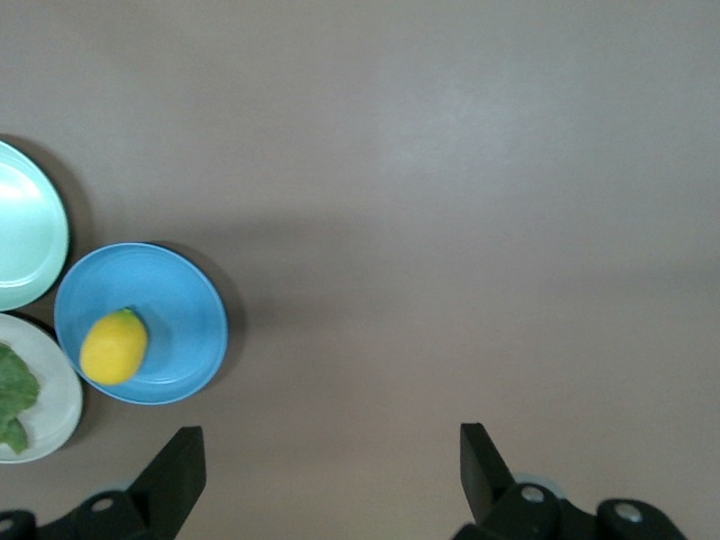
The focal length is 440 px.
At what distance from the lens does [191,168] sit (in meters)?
0.48

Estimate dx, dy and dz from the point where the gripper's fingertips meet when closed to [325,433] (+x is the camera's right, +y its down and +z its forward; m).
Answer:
(-0.035, 0.141, 0.376)

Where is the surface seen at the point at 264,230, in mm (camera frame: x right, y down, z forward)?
(-110, -47, 489)

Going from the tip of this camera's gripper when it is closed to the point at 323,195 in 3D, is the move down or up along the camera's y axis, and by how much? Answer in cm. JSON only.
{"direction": "up", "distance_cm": 14.4}

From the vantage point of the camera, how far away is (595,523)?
0.10m

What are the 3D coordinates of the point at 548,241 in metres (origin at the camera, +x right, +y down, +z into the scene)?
(0.209, -0.034, 0.488)

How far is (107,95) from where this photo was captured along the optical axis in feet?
1.51

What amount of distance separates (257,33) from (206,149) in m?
0.13

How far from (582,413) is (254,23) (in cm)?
58.1

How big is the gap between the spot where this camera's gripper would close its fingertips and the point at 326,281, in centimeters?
34.1

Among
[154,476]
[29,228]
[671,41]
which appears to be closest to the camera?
[154,476]

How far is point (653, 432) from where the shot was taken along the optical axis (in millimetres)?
535

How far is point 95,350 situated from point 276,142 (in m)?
0.29

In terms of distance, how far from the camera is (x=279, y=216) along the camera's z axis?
1.592ft

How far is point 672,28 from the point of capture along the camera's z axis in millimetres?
442

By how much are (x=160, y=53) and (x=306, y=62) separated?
15.4 centimetres

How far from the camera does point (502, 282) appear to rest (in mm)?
498

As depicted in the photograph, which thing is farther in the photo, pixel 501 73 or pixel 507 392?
pixel 507 392

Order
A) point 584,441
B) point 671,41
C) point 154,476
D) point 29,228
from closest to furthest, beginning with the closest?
point 154,476 < point 671,41 < point 29,228 < point 584,441

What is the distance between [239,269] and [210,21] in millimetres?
261

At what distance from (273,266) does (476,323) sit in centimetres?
24.4

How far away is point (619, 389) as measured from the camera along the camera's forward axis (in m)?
0.52

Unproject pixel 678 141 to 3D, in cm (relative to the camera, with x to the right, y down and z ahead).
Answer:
(34.0, -14.1, 46.4)

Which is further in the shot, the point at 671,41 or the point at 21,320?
the point at 21,320

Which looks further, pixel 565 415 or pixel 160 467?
pixel 565 415

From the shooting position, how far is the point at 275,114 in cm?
46.3

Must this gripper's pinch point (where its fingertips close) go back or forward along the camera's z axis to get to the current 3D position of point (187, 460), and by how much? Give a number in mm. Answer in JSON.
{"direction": "back", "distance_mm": 30}
